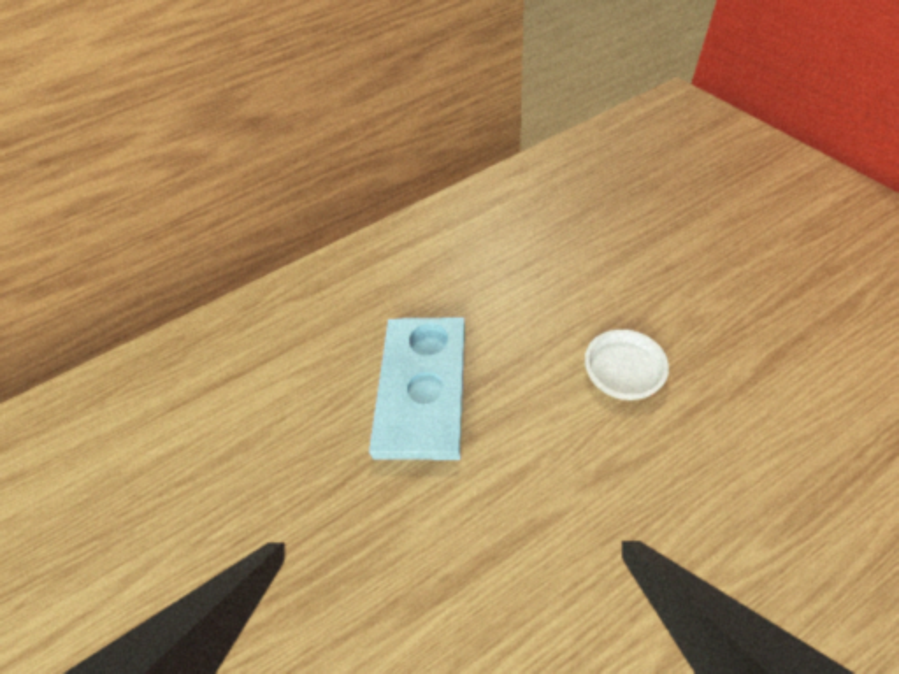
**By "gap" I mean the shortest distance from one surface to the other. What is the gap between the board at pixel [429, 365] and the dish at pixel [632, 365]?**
9.2 cm.

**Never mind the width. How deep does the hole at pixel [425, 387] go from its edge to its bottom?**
0.5 cm.

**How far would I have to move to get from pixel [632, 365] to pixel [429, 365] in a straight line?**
15.5 cm.

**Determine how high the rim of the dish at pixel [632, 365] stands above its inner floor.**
0.8 cm.

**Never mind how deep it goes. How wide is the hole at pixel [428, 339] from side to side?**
3.2 cm.

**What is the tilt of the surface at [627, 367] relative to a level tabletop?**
0 deg.

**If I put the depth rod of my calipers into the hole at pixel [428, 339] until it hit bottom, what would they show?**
1.0 cm.

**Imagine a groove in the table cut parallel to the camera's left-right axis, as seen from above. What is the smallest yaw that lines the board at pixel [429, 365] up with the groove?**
87 deg.

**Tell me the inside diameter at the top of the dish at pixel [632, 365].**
5.4 cm.

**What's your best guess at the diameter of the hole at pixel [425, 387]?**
2.7 cm.

